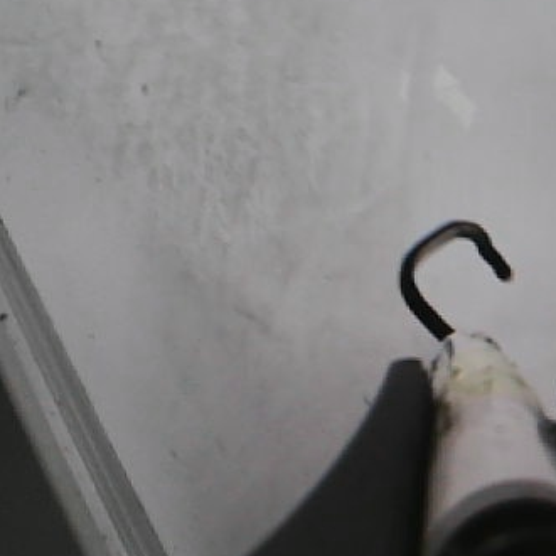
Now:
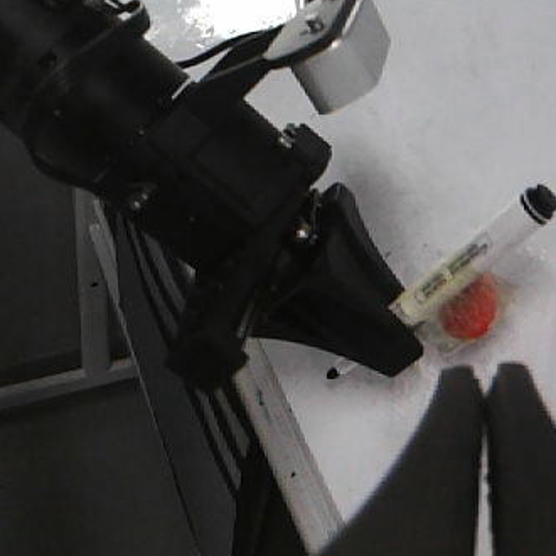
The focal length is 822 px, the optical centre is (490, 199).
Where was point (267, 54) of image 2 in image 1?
moved
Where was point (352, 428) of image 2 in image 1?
[94, 242]
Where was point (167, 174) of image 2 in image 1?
moved
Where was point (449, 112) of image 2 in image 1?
out of view
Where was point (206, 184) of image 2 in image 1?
moved
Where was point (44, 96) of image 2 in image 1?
moved
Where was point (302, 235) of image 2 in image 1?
moved
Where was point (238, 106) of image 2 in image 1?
moved
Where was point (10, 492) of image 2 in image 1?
out of view
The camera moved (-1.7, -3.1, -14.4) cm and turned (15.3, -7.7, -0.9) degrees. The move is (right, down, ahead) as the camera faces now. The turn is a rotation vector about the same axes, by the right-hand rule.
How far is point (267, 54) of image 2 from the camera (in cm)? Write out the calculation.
Same point in image 1: it moved, so can't triangulate
Depth ≈ 28.1 cm
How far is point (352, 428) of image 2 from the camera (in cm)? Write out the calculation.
Same point in image 1: (94, 242)
Lens distortion: small
Without the rotation = (94, 242) rotated by (-15.3, 7.7, 0.9) degrees = (205, 457)
Parallax in x = 205 - 352 = -147 px
Pixels from centre = 205 - 490 = -285 px
Depth = (focal length × move right - pixels from centre × move ahead) / parallax = (822 × (-1.7) - (-285) × (-14.4)) / (-147) = (-1397.4 - 4104) / (-147) = -5501.4 / (-147) = 37.4 cm
